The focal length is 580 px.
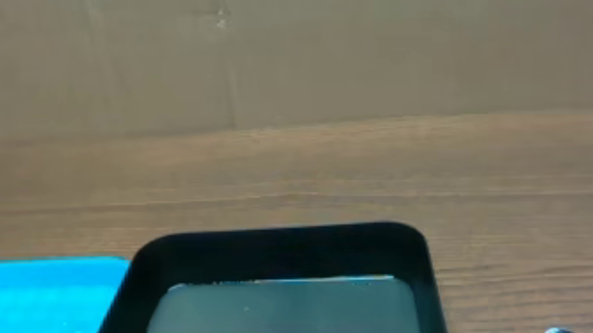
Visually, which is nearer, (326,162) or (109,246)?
(109,246)

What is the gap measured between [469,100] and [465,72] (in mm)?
32

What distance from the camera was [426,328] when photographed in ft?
1.123

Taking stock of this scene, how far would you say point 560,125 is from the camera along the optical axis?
573 mm

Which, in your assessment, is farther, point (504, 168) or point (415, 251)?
point (504, 168)

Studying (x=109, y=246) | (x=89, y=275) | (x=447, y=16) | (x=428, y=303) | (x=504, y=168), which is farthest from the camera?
(x=447, y=16)

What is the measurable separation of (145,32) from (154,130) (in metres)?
0.117

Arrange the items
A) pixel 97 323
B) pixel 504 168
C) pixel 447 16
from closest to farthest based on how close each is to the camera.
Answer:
pixel 97 323, pixel 504 168, pixel 447 16

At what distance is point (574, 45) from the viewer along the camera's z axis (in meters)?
0.585

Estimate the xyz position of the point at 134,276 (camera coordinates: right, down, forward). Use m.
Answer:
(-0.106, 0.071, 0.371)

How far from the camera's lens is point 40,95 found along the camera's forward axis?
26.12 inches

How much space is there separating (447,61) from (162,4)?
0.304 meters

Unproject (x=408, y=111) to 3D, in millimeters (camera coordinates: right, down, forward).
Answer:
(119, -60, 631)

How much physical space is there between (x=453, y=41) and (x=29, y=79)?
47.7 cm

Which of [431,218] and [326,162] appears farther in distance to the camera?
[326,162]

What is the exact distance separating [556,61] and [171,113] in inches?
16.20

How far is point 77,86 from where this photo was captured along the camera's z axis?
0.653m

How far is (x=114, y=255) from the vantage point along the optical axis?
1.492ft

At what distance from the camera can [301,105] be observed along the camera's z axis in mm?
640

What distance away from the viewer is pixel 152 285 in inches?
15.34

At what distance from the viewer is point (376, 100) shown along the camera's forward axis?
2.064 ft

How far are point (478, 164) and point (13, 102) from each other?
529 mm

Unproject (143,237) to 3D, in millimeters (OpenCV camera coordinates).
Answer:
(-128, 59, 474)
